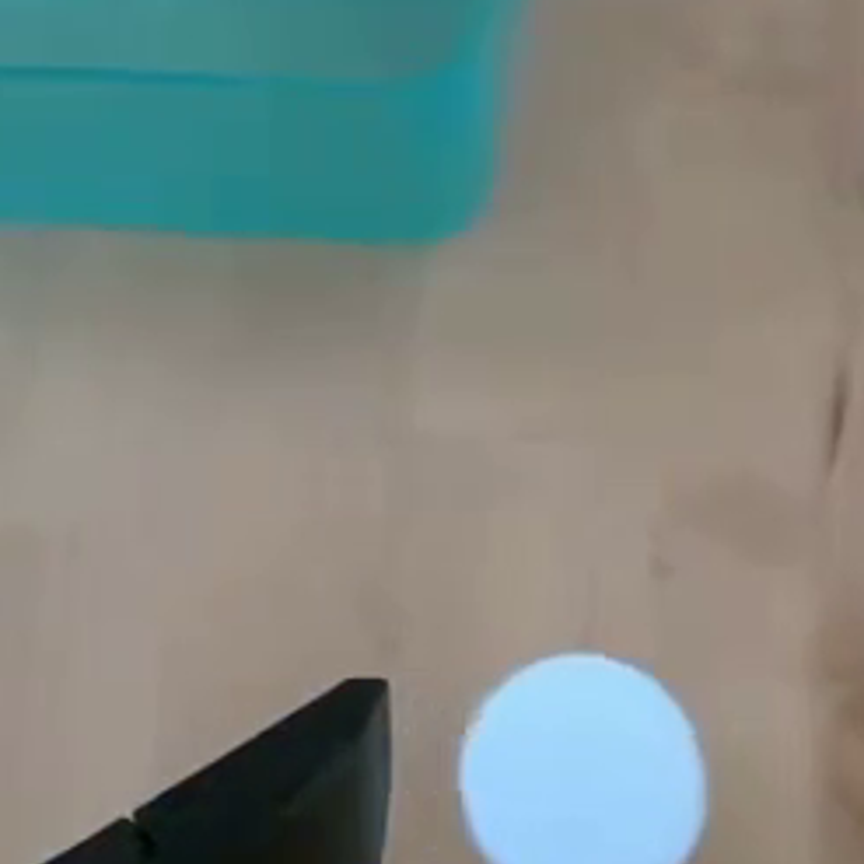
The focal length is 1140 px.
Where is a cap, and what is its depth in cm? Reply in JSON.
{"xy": [582, 757], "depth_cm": 16.9}
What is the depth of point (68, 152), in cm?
24.4
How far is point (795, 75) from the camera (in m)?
0.28
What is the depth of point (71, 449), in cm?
26.7
